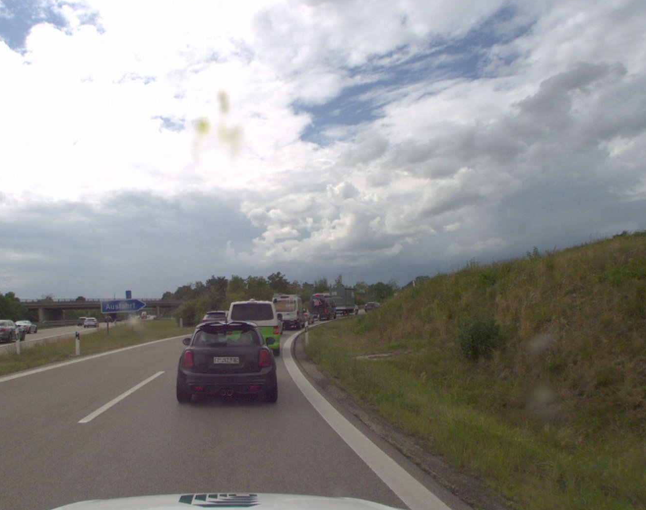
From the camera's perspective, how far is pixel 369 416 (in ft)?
24.3

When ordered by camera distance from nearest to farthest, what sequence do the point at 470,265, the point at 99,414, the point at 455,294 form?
1. the point at 99,414
2. the point at 455,294
3. the point at 470,265

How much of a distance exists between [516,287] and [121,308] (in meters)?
27.7

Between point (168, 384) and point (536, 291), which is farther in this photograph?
point (536, 291)

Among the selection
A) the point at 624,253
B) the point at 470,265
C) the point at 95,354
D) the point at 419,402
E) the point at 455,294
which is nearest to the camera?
the point at 419,402

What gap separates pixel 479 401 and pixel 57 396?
808cm

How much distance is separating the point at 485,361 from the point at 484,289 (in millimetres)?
6532

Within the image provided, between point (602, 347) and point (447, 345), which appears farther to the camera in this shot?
point (447, 345)

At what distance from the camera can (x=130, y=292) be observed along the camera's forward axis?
114ft

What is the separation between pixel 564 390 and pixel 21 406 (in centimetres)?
946

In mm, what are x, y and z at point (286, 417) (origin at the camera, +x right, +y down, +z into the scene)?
(-550, 2329, 6805)

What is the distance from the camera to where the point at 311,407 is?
25.0 feet

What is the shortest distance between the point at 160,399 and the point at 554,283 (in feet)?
37.5

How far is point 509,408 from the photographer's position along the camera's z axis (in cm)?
898

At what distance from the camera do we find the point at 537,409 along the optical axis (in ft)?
28.3

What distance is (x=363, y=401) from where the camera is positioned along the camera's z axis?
8508mm

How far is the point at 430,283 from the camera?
2713cm

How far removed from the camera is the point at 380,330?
2439 centimetres

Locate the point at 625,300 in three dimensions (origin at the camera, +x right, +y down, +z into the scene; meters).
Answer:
(5.82, 0.99, 11.23)

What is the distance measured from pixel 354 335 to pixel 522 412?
19594 millimetres

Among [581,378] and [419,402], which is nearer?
[419,402]

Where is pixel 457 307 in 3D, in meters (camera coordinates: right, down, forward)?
(4.45, 1.91, 18.27)

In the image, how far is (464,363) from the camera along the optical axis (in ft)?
42.8
